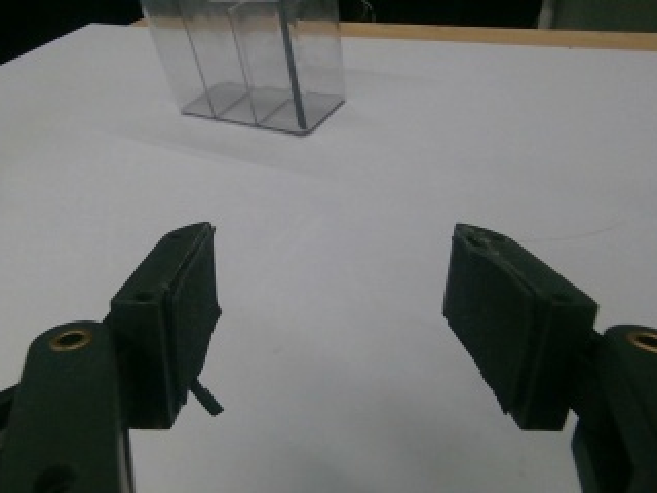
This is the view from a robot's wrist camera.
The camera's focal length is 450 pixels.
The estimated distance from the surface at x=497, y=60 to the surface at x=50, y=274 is 34.4 centimeters.
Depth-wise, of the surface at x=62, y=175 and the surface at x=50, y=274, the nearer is the surface at x=50, y=274.
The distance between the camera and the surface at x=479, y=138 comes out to 27.7 centimeters.
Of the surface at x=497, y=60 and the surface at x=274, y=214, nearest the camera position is the surface at x=274, y=214.
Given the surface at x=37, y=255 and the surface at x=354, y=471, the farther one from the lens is the surface at x=37, y=255.
